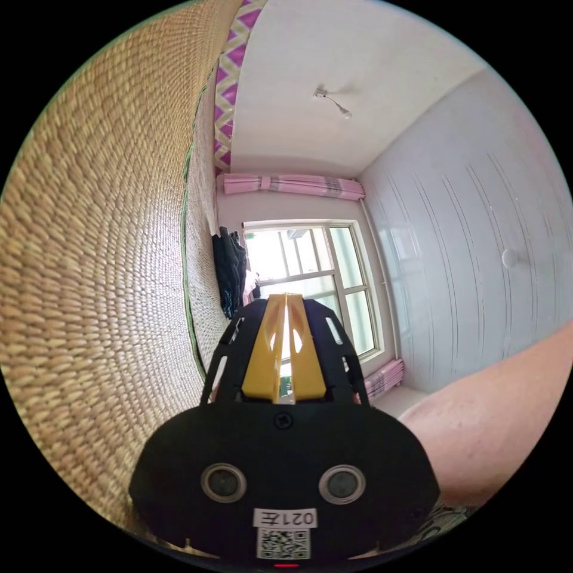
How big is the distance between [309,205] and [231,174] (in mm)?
1399

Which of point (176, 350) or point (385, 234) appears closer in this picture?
point (176, 350)

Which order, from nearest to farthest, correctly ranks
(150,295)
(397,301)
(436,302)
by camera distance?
(150,295)
(436,302)
(397,301)

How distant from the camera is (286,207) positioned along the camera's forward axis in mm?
2581

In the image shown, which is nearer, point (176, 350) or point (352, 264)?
point (176, 350)

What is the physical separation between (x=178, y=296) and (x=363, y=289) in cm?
318.9

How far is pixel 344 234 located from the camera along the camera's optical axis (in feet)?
10.26

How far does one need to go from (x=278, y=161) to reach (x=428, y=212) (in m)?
2.49

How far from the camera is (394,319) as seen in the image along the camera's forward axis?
278.1 cm

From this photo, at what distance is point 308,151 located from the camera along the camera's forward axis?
2154 millimetres

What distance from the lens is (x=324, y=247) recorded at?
2.95 metres

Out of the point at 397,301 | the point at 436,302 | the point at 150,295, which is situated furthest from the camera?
the point at 397,301

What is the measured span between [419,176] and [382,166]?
32.20 inches

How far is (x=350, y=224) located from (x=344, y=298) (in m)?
1.51

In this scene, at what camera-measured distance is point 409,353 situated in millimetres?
2517

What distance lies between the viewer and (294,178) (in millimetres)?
2430

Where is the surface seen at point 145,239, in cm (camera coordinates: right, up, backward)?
(-16.6, 5.9, -14.7)

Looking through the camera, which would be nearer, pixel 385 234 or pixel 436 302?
pixel 436 302

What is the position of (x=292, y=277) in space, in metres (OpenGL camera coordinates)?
(0.053, 0.200, -2.658)

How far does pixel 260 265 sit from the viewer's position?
8.404 feet

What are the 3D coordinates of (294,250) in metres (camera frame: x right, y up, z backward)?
(0.086, 0.675, -2.784)

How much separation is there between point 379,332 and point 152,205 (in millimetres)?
3399

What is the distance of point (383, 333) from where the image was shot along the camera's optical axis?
2.80 metres
